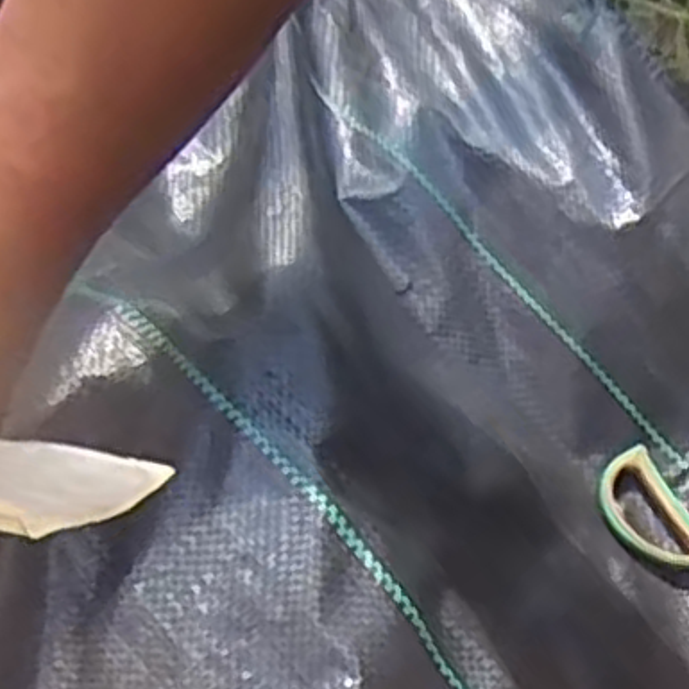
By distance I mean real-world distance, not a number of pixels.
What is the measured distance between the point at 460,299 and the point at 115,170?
0.19m

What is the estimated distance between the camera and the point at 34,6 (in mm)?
374

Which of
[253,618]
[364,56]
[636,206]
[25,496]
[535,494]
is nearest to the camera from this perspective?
[25,496]

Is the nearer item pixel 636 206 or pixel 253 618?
pixel 253 618

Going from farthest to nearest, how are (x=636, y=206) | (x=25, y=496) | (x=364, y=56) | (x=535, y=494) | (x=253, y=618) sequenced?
(x=364, y=56)
(x=636, y=206)
(x=535, y=494)
(x=253, y=618)
(x=25, y=496)

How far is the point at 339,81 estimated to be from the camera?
600mm

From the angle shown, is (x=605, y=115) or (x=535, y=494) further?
(x=605, y=115)

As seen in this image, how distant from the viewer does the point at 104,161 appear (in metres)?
0.40

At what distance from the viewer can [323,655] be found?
384mm

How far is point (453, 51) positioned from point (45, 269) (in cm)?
27.9

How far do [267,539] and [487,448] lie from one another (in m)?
0.12

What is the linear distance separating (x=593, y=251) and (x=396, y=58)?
0.488ft

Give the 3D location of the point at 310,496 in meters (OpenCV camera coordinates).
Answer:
(-0.012, 0.056, 0.411)

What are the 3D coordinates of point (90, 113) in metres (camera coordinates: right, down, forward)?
(-0.079, -0.072, 0.382)

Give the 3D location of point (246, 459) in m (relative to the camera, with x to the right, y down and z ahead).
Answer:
(-0.036, 0.044, 0.425)

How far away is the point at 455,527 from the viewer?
17.19 inches

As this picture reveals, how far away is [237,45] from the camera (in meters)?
0.41

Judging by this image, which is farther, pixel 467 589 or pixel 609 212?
pixel 609 212

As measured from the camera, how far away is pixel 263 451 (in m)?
0.43

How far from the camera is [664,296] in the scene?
518mm

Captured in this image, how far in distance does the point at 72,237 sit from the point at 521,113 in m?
0.25

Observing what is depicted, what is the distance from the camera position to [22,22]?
377mm

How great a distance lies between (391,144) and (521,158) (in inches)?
2.54
